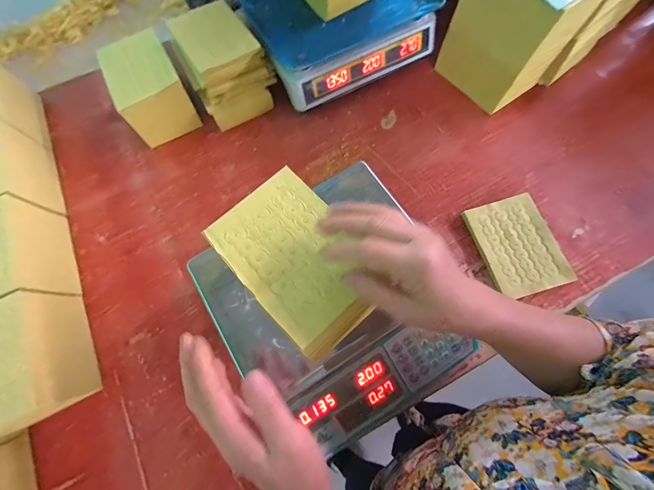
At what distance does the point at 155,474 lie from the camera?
0.43 metres

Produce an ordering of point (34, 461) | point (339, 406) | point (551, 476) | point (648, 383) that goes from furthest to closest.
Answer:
1. point (34, 461)
2. point (339, 406)
3. point (648, 383)
4. point (551, 476)

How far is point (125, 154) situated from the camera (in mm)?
605

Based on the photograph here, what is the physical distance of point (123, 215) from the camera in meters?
0.56

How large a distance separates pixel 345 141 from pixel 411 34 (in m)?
0.23

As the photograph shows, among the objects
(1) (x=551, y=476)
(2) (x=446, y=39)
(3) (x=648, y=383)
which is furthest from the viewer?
(2) (x=446, y=39)

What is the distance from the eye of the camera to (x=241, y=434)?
224mm

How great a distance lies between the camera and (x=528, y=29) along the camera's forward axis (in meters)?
0.43

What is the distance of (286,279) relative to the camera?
0.979 feet

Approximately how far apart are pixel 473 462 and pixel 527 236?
377mm

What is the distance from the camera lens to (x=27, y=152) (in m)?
0.55

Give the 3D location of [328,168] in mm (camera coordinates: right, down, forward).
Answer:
(3, -143, 572)

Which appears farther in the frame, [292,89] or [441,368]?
[292,89]

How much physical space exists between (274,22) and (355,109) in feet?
0.69

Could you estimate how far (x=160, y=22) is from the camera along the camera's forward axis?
2000 millimetres

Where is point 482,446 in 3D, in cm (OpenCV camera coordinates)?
(13.3, 17.2, 26.0)

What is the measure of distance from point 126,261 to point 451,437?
548 mm

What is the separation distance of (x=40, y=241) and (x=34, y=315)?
0.13 meters

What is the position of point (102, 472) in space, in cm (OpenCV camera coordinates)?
(-32.3, 32.7, 43.8)

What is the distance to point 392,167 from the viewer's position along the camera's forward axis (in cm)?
56.5

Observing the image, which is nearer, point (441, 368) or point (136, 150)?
point (441, 368)

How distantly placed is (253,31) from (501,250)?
569 mm

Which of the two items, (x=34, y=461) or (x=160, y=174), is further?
(x=160, y=174)
